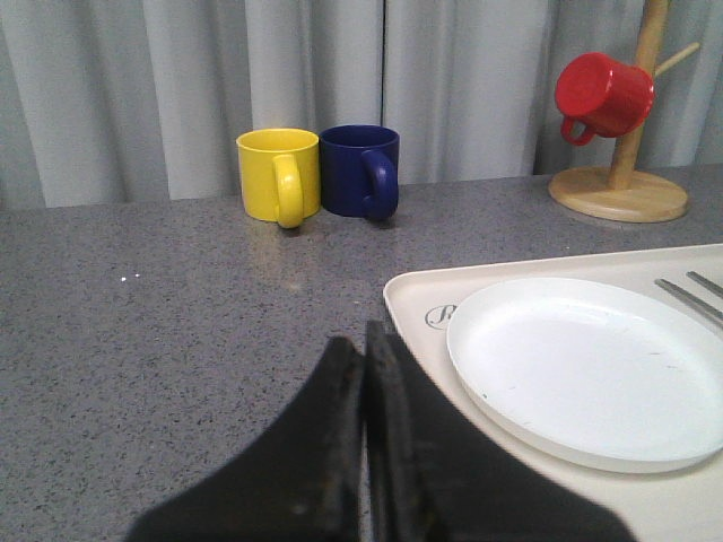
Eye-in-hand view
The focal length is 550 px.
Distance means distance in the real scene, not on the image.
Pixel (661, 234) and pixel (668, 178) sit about 182mm from each other.
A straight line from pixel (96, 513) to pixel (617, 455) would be 273mm long.
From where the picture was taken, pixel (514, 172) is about 716mm away.
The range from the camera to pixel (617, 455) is 296mm.
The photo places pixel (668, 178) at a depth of 706mm.
